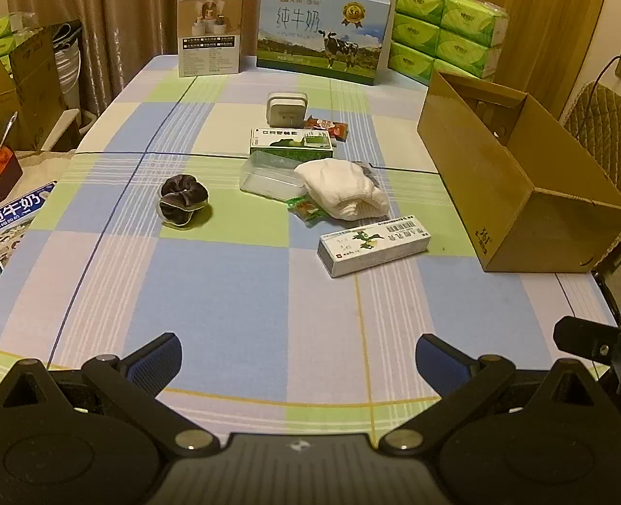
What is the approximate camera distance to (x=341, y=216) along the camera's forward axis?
41.3 cm

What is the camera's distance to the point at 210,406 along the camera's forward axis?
263mm

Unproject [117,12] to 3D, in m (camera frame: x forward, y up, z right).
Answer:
(1.182, 1.083, -0.860)

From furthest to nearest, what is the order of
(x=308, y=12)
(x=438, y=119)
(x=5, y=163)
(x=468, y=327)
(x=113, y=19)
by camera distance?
(x=113, y=19) → (x=5, y=163) → (x=308, y=12) → (x=438, y=119) → (x=468, y=327)

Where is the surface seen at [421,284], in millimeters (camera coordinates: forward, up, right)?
(379, -34, 121)

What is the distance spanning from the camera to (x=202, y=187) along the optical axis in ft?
1.303

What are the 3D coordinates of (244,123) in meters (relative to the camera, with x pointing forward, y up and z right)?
(0.562, 0.213, -0.108)

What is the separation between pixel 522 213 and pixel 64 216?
0.538 meters

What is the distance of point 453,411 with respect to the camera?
6.9 centimetres

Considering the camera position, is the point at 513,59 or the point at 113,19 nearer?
the point at 513,59

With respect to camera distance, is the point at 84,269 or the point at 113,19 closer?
the point at 84,269

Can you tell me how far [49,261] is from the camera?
330mm

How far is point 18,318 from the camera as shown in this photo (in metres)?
0.275

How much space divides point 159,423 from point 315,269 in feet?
1.029

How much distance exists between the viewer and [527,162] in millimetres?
575

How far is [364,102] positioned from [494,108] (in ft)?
0.844

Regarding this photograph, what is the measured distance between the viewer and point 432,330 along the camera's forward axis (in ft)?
1.112

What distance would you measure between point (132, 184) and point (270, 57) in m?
0.467

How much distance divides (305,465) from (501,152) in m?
0.403

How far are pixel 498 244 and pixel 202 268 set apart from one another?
32.7 centimetres

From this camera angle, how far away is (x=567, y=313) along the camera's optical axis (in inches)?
14.57

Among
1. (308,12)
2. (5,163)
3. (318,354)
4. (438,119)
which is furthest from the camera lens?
(5,163)

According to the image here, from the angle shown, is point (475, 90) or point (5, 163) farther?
point (5, 163)
